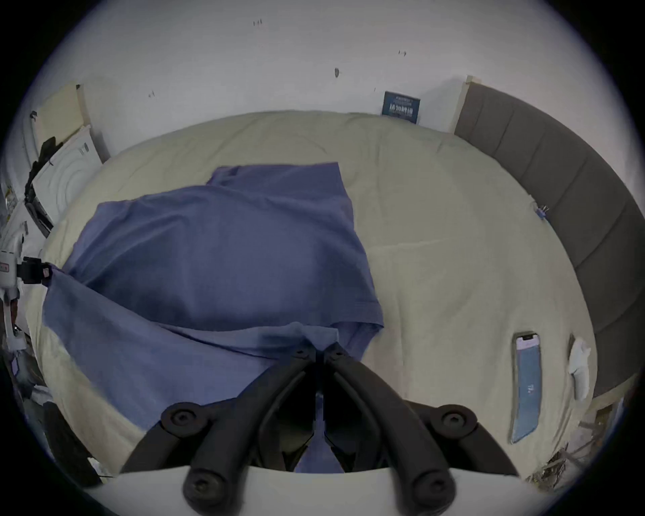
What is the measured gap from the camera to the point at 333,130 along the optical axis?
1.412ft

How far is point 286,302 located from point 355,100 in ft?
2.942

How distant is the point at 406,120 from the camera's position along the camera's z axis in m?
0.669

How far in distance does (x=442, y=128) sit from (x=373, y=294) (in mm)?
1014

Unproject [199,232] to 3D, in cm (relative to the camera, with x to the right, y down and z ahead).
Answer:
(-14.7, -3.1, 19.6)

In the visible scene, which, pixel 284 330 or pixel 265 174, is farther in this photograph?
pixel 265 174

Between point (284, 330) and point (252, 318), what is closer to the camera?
point (284, 330)

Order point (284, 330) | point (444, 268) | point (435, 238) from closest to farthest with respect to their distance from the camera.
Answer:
point (284, 330), point (444, 268), point (435, 238)

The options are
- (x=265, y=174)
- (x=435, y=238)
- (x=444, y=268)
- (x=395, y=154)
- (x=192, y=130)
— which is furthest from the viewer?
(x=192, y=130)

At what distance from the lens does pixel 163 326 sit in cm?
12.4

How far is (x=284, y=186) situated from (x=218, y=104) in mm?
857

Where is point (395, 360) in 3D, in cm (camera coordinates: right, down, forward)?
(6.2, 8.6, 14.0)

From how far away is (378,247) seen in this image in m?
0.204

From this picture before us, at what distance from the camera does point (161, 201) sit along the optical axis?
225mm

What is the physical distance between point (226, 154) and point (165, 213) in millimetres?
202

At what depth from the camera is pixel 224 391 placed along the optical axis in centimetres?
10.7

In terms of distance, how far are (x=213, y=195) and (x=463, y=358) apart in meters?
0.351

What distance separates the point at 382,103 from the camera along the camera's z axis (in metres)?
0.648

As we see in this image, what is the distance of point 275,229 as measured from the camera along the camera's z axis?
0.664 ft

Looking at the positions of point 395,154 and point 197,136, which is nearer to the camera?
point 395,154

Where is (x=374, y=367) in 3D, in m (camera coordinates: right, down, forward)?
(0.043, 0.089, 0.137)

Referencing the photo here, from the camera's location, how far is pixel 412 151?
366mm

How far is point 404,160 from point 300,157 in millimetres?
207
